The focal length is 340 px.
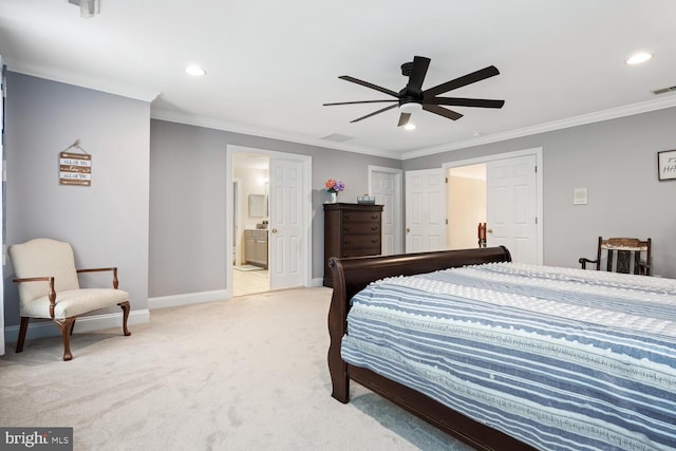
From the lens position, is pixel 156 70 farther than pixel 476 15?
Yes

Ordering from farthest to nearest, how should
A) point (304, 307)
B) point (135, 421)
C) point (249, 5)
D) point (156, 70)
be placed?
point (304, 307) → point (156, 70) → point (249, 5) → point (135, 421)

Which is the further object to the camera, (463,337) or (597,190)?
(597,190)

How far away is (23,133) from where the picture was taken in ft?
9.95

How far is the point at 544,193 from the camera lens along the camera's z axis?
15.8 feet

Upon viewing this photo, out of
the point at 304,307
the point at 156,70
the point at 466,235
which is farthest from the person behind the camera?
the point at 466,235

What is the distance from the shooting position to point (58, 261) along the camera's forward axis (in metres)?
3.02

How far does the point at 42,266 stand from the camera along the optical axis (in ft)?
9.54

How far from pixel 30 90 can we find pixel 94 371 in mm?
2601

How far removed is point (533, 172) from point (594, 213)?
37.8 inches

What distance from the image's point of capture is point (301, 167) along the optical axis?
564 cm

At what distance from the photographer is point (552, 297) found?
63.8 inches

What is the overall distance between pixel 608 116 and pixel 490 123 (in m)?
1.34

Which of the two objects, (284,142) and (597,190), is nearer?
(597,190)

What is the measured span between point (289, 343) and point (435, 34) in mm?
2763

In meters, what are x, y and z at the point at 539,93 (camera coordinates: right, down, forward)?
(2.17, -1.43, 3.63)

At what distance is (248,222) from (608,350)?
324 inches

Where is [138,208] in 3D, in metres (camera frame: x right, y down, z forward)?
(-2.12, -0.18, 3.57)

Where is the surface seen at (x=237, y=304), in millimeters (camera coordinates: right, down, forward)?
(-1317, 1035, 4391)

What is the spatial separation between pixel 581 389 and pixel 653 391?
171 mm

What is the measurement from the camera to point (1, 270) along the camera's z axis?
2545 mm

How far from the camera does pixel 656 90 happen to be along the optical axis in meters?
3.53

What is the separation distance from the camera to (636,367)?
97 cm
